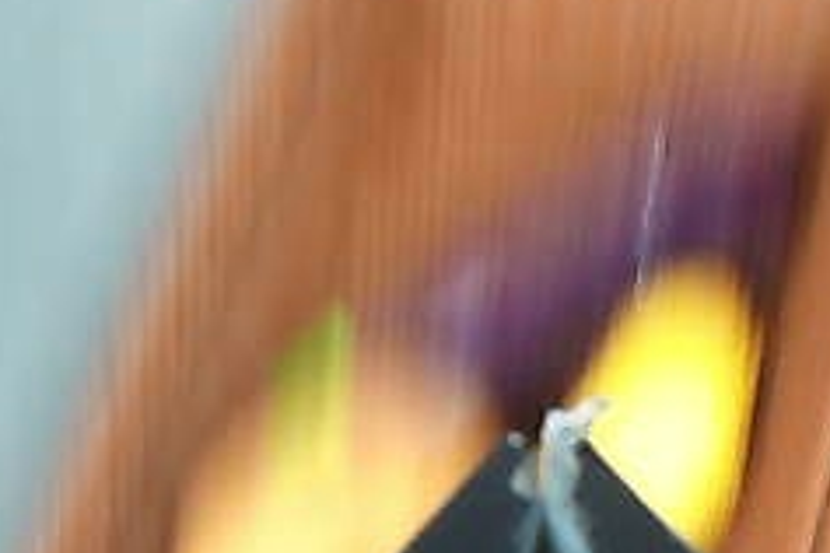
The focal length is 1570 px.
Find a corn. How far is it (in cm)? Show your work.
Pixel: (677, 386)
Opposite edges: (574, 384), (750, 413)
Size in pixels = √((750 − 574)² + (413 − 384)²) = 178 px
Real size ≈ 4.7 cm
Distance = focal length × real size / size in pixels = 1570 × 4.7 / 178 = 41.5 cm
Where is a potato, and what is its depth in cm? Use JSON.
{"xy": [285, 540], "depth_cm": 38.5}
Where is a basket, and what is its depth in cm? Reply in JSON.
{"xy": [436, 1], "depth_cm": 52.1}
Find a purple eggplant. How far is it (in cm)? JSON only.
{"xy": [607, 250], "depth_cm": 43.8}
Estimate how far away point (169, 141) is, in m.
0.505
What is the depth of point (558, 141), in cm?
49.7
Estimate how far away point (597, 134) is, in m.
0.496
